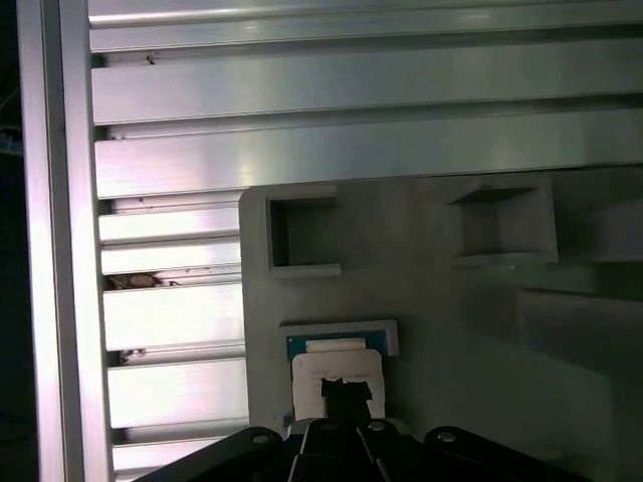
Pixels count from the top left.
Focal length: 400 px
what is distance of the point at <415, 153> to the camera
214 millimeters
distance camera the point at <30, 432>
983 millimeters
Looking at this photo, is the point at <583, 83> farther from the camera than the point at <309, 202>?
Yes
